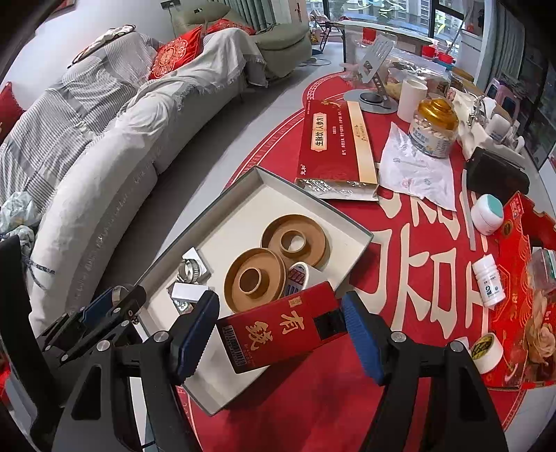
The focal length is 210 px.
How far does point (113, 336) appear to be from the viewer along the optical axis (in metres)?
0.090

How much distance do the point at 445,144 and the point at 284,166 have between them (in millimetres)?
322

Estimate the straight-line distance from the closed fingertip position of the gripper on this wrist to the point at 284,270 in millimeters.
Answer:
97

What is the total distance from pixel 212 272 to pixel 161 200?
2.929 feet

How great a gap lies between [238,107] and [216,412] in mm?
1603

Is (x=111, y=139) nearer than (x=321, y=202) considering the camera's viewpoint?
No

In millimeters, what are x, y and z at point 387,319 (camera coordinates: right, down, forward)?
(129, 97, 222)

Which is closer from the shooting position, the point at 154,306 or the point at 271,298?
the point at 271,298

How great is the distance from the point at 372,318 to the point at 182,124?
3.542 ft

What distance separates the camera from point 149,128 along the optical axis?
0.671 meters

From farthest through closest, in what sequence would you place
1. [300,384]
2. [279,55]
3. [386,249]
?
[279,55]
[386,249]
[300,384]

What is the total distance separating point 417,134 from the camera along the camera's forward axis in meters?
0.319

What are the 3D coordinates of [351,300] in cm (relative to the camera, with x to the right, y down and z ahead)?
(3.5, 3.1, 10.0)

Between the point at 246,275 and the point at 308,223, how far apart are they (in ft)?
0.349

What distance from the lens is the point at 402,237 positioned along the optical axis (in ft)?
0.875

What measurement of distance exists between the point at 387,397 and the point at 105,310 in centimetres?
22.3

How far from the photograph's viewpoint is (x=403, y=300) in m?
0.228

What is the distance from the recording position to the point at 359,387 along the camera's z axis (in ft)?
0.622

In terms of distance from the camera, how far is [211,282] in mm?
274

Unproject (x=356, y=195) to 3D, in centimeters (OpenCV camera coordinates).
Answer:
(11.1, -6.2, 29.7)

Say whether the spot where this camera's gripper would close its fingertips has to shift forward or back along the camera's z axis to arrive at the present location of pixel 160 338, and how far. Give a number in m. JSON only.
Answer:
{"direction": "back", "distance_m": 0.060}

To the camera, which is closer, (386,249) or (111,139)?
(386,249)

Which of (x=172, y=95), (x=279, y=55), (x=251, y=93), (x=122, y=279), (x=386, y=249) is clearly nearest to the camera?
(x=386, y=249)

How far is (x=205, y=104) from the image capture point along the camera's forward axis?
0.930 m

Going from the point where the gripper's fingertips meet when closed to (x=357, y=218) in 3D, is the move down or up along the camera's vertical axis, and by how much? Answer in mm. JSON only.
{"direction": "up", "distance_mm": 64}

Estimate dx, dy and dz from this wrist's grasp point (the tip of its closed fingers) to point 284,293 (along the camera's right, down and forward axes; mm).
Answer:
(3, 21, 87)

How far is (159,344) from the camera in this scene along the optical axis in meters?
0.066
